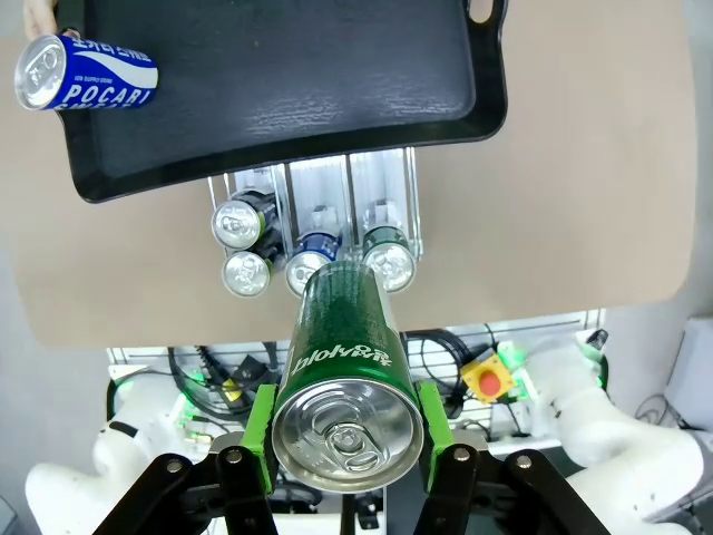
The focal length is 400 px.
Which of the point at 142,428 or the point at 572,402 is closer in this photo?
the point at 572,402

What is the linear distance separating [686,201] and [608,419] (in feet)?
1.197

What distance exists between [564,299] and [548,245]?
0.295ft

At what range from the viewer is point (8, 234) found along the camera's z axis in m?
0.532

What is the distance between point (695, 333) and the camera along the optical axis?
1.450 metres

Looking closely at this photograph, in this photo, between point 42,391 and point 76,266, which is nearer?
point 76,266

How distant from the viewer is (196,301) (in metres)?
0.562

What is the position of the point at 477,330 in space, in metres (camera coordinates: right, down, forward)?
(0.222, 0.097, 0.727)

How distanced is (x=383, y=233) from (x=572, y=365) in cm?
47.9

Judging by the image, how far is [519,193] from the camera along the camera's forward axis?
0.496 m

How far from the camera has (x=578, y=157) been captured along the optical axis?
0.475 m

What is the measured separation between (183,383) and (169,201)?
418mm

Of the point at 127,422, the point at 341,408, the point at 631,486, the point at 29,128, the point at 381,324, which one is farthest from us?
the point at 127,422

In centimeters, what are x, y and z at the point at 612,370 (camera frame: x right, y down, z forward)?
(119.2, 43.2, 160.7)

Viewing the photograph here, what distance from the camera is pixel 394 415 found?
0.111m

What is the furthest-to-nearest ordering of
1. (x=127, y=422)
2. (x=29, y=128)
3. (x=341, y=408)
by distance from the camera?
1. (x=127, y=422)
2. (x=29, y=128)
3. (x=341, y=408)

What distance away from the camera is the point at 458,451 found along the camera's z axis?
97mm

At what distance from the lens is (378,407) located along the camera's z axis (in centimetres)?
11.1

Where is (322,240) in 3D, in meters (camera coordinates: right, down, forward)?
(-0.037, -0.040, 0.424)

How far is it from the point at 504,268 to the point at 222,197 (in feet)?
1.282

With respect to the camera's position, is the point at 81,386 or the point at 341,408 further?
the point at 81,386

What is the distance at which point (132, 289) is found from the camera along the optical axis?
1.835ft

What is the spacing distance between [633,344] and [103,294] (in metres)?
1.978
